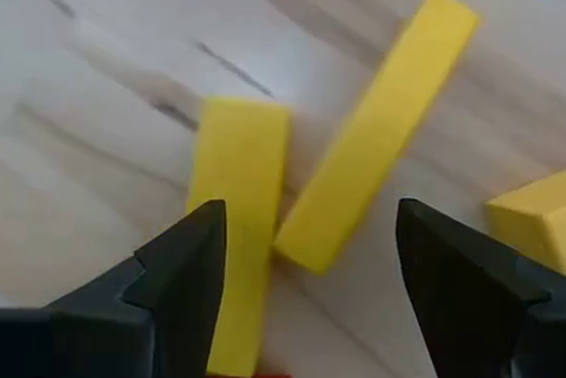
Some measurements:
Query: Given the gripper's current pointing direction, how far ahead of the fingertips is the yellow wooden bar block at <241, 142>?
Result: 0.016 m
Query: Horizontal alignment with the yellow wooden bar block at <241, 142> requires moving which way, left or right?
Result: left
